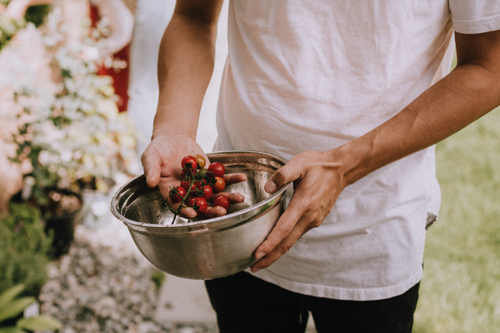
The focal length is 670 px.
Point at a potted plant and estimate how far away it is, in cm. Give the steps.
Pixel: (70, 136)
Opposite edges: (59, 11), (59, 254)
Apparent size = 254 - 11 = 243 px
Physical size ≈ 79.8 cm
Depth = focal length · physical size / apparent size = 670 · 79.8 / 243 = 220.0 cm
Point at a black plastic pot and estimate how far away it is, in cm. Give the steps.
Pixel: (61, 232)
Opposite edges: (55, 258), (66, 213)
Apparent size = √((66 - 55)² + (258 - 213)²) = 46 px
Physical size ≈ 15.0 cm
Depth = focal length · physical size / apparent size = 670 · 15.0 / 46 = 218.5 cm
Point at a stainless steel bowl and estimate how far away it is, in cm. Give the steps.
Pixel: (209, 235)
Opposite edges: (135, 240), (281, 201)
Apparent size = √((281 - 135)² + (240 - 201)²) = 151 px
Physical size ≈ 20.1 cm
Depth = focal length · physical size / apparent size = 670 · 20.1 / 151 = 89.2 cm
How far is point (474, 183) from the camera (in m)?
2.406
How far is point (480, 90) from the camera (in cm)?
90.5
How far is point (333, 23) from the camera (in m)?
0.962
